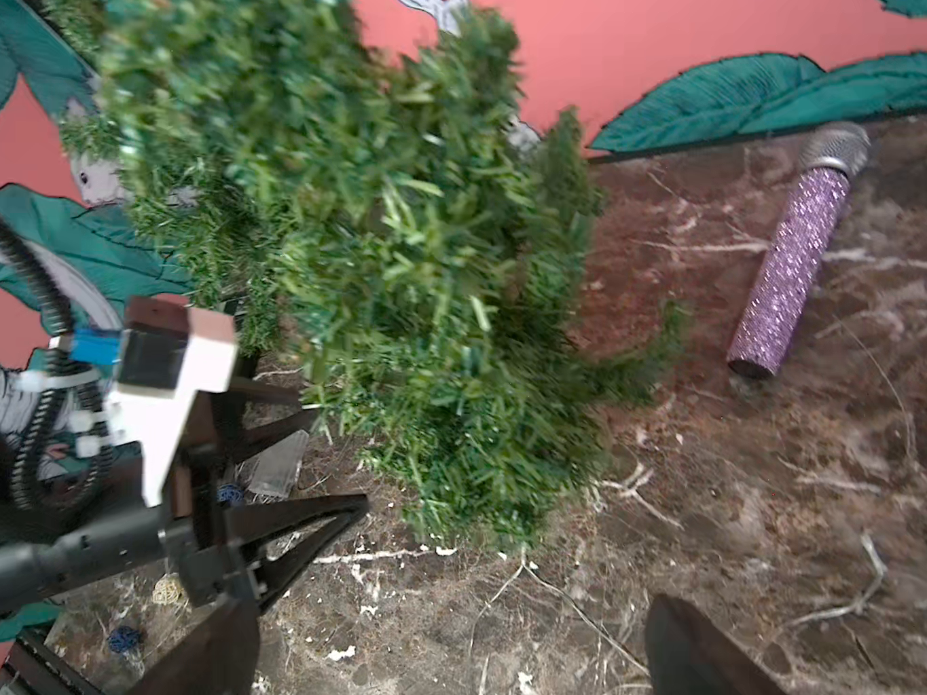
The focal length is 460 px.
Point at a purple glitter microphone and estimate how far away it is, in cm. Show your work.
Pixel: (832, 160)
Edge pixels: (742, 374), (848, 123)
Apparent size = √((848 - 742)² + (374 - 123)²) = 272 px
Physical size ≈ 23.3 cm
Distance = focal length · physical size / apparent size = 460 · 23.3 / 272 = 39.4 cm
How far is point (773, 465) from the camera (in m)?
0.356
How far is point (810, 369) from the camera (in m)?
0.375
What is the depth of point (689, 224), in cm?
47.9
